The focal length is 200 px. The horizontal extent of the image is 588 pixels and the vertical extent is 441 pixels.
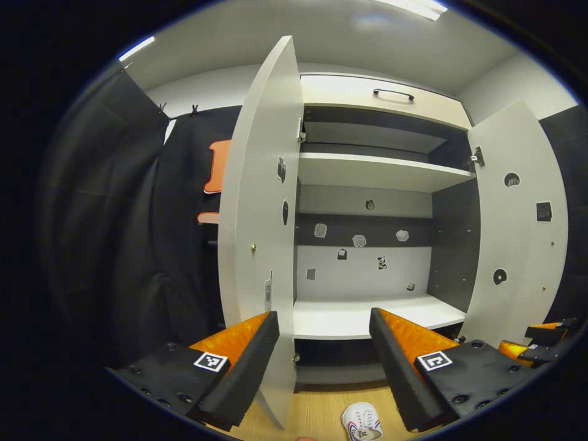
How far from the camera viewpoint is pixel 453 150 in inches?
15.67

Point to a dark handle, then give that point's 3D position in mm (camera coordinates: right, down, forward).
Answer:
(392, 94), at (247, -393, 371)

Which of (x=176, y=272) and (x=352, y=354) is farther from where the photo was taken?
(x=176, y=272)

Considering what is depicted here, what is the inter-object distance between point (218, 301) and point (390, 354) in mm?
844

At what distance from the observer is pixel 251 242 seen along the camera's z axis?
150mm

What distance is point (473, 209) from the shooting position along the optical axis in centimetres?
33.3

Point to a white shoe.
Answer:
(361, 422)

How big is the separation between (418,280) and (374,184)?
398 millimetres

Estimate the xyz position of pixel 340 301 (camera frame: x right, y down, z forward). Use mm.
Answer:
(133, 277, 533)

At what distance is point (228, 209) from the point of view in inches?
5.01

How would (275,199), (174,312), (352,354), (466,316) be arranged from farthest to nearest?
(174,312) → (352,354) → (466,316) → (275,199)

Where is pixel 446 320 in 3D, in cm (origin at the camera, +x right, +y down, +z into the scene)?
(35.1, 27.5, 30.2)

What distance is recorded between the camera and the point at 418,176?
402 millimetres

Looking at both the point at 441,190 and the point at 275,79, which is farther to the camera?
the point at 441,190

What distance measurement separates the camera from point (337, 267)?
56.3 centimetres

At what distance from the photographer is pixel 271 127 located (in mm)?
178

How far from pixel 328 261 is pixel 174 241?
684mm

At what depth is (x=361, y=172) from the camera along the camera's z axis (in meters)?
0.430

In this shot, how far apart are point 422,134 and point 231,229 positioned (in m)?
0.587
